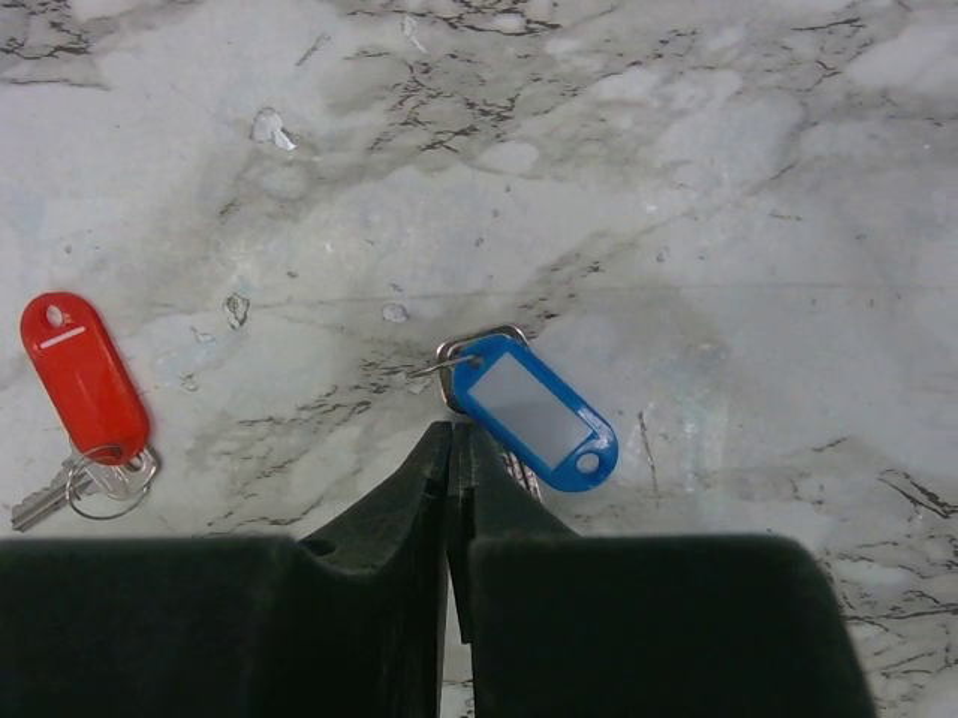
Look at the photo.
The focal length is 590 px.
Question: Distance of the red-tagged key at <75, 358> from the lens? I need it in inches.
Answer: Around 6.1 in.

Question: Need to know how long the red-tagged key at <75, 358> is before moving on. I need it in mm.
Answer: Around 49 mm.

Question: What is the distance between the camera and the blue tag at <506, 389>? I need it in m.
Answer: Around 0.147 m.

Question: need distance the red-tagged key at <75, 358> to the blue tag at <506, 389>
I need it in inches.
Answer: Around 4.5 in.

